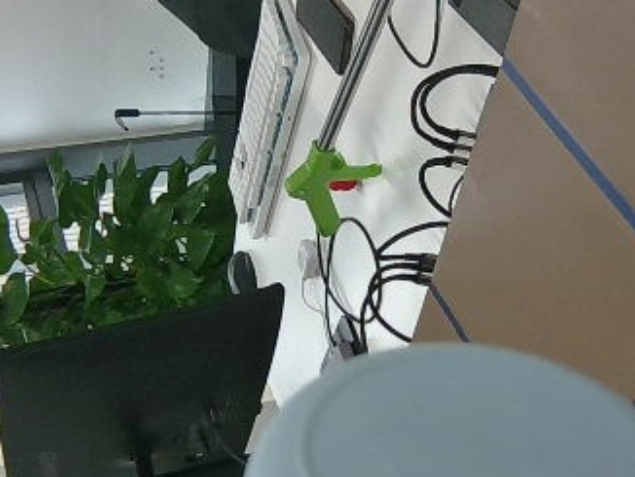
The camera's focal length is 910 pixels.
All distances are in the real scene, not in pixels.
Prompt: The point at (359, 261) is how far from the point at (326, 215)?
Response: Approximately 11.3 centimeters.

Prompt: Judging by depth only, is the point at (359, 261) nearer to the viewer than the point at (12, 300)?
Response: Yes.

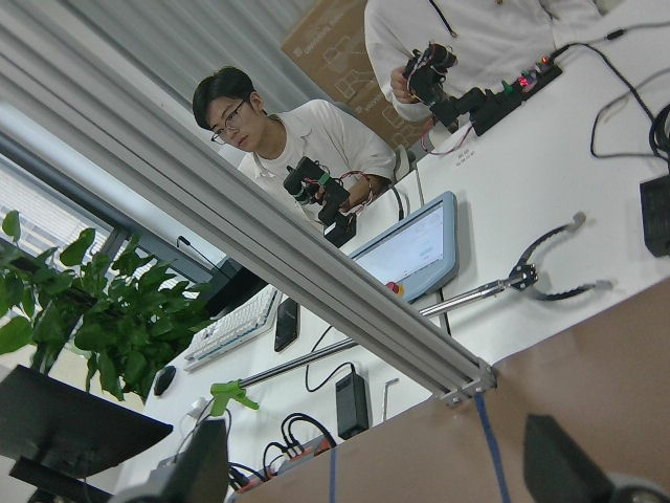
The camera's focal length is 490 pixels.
Prompt: The point at (289, 353) is how far from the point at (253, 435)?
Response: Approximately 18.5 centimeters.

Prompt: Judging by depth only, is the point at (329, 298) nearer to the viewer than the point at (298, 154)?
Response: Yes.

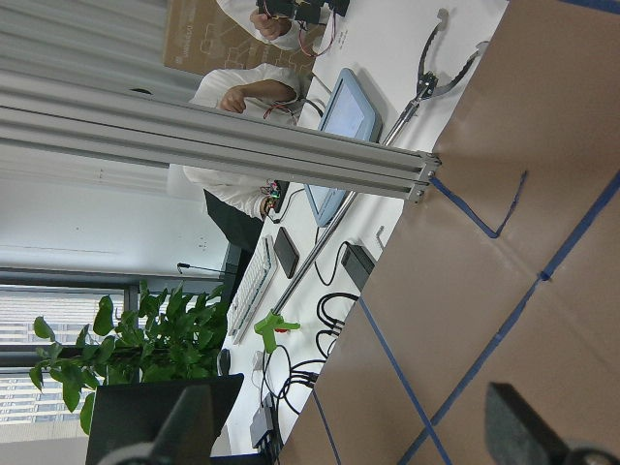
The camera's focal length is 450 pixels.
Prompt: The point at (448, 400) is how far from the point at (412, 130)?
Response: Approximately 45.3 centimeters.

Prompt: Judging by depth only, is the point at (448, 400) nearer to the viewer than the point at (232, 390)?
Response: Yes.

